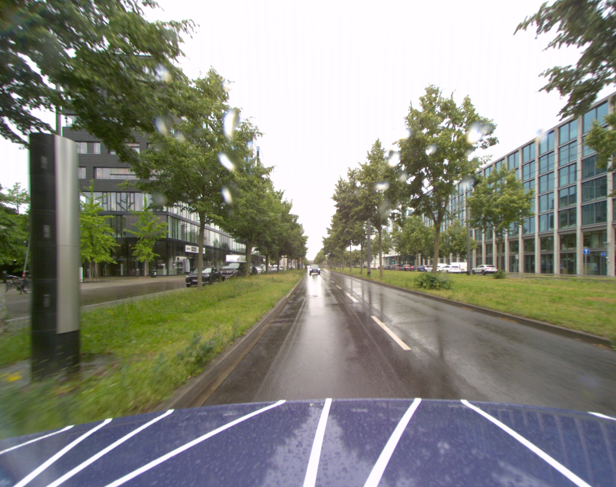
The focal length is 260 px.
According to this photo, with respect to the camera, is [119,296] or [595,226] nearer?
[119,296]

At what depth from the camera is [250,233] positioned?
23485 mm

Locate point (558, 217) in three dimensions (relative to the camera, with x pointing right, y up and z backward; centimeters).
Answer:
(4165, 430, -4103)

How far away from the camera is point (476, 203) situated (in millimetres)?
22766

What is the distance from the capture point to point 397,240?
51.1 m

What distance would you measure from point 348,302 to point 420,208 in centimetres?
677

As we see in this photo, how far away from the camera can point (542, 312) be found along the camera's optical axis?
323 inches

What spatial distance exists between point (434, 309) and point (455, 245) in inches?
1875

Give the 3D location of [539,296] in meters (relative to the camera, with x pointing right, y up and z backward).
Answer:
(11.91, -2.70, -12.40)

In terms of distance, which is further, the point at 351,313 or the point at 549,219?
the point at 549,219

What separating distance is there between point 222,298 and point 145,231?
27990 mm

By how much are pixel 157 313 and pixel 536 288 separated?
74.0 feet

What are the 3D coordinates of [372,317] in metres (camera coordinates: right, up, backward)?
(2.26, -2.56, -8.79)

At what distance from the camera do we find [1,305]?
5.89m

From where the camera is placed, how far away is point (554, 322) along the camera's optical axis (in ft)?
21.0

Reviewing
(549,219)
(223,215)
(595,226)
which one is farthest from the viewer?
(549,219)

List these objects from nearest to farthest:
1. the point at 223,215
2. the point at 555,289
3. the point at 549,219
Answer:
the point at 223,215
the point at 555,289
the point at 549,219

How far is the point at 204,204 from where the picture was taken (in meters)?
13.4

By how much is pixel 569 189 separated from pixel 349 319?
52.2m

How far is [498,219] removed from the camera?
2499 cm

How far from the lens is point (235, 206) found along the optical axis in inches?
502

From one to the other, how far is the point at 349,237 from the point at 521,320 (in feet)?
88.2

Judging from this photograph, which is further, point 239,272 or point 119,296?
point 239,272
